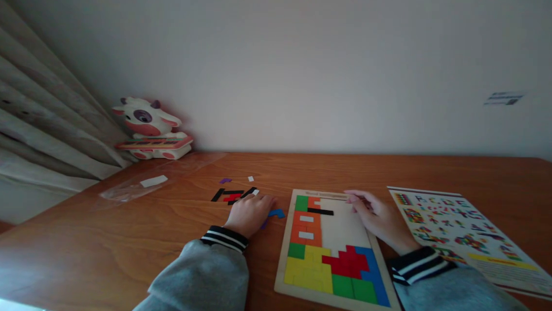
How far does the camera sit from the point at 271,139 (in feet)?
3.036

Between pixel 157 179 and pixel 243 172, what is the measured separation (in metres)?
0.297

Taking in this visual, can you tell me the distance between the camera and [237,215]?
28.6 centimetres

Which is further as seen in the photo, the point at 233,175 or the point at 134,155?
the point at 134,155

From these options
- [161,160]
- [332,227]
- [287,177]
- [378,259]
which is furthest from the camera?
[161,160]

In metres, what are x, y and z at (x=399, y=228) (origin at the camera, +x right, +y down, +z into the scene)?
(0.217, 0.170, 0.260)

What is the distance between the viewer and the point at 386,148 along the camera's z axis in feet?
3.722

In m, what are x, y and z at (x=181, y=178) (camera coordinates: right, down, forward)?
(-0.329, 0.107, 0.510)

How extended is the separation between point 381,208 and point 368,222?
0.144 feet

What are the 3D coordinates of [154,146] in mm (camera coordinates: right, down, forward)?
(-483, -43, 592)

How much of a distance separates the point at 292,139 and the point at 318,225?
0.742 metres

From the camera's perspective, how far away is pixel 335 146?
42.46 inches

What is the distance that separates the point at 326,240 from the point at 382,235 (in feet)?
0.327

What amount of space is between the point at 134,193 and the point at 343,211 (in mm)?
606

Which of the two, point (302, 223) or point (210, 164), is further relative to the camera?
point (210, 164)

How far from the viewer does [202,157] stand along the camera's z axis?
646 mm

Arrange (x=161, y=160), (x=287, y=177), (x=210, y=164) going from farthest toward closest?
(x=161, y=160)
(x=210, y=164)
(x=287, y=177)

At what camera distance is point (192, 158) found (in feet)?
2.128

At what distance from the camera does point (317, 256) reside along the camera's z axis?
0.261m

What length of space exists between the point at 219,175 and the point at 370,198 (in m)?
0.449

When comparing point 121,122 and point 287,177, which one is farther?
point 121,122

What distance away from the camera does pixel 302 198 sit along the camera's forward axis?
0.393 m

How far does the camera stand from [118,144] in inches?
23.79
